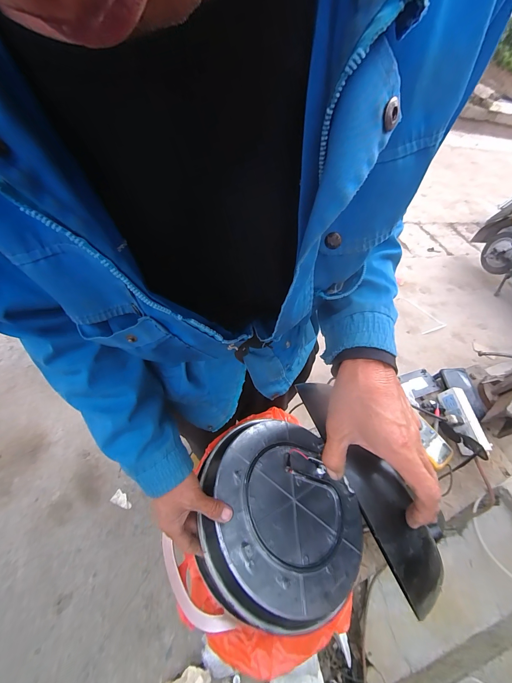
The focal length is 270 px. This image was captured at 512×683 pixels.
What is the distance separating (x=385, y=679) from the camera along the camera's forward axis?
884mm

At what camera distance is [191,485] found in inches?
14.61

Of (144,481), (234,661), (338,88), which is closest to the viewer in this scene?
(338,88)

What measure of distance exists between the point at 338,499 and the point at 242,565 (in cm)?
20.9

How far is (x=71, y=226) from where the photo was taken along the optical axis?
14.0cm

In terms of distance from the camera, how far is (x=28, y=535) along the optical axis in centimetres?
100.4

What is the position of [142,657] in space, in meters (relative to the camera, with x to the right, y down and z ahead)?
(-0.366, 1.023, 0.890)

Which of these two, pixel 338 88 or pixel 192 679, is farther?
pixel 192 679

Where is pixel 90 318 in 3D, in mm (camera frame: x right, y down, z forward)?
(-155, -22, 256)

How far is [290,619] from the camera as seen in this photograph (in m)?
0.373

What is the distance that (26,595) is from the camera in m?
0.915

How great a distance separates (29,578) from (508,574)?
1.777 m

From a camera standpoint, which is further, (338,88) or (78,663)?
(78,663)

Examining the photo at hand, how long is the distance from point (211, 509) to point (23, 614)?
1092 millimetres

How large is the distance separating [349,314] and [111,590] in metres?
1.279

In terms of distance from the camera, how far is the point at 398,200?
0.724ft

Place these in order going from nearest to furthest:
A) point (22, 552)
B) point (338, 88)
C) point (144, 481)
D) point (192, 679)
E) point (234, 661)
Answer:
point (338, 88) < point (144, 481) < point (234, 661) < point (192, 679) < point (22, 552)

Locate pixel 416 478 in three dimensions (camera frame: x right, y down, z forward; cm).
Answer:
(14.3, 12.2, 24.4)

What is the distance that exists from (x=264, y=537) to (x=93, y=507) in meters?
0.982

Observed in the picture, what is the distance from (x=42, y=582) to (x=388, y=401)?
4.338ft

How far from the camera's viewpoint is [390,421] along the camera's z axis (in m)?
0.256

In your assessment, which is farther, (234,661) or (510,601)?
(510,601)

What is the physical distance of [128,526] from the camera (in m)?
1.070
